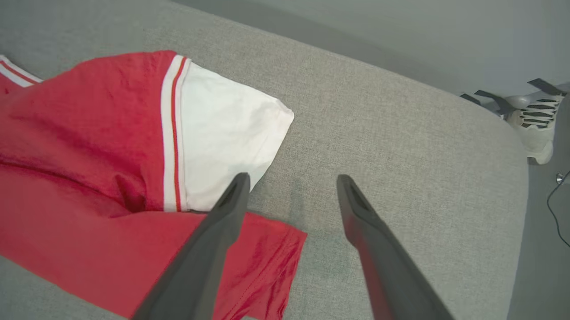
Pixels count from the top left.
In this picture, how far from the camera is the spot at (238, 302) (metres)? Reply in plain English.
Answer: It's 0.189 m away.
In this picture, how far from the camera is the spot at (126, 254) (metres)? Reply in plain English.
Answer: It's 0.170 m away.
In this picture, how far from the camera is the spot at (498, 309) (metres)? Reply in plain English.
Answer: It's 0.246 m away.
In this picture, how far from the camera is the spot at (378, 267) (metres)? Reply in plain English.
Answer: It's 0.066 m away.
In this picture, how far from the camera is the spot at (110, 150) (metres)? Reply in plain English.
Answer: It's 0.188 m away.
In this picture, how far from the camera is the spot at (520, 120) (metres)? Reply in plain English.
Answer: It's 0.462 m away.
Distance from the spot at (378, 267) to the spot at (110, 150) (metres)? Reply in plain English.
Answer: Just about 0.221 m.
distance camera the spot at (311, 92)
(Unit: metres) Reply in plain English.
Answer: Approximately 0.244 m.
